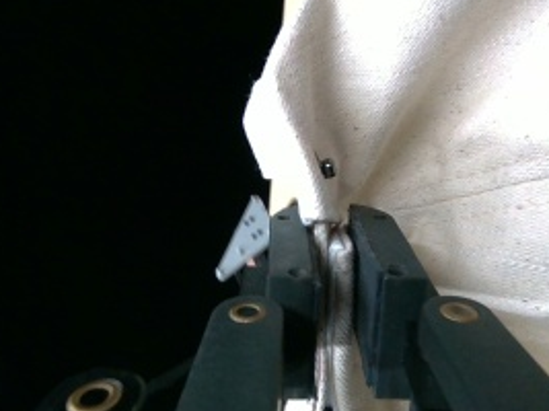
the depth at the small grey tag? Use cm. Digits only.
45.0
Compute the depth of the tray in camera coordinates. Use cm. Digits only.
tray not found
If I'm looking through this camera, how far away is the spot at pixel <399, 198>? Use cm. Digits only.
16.7
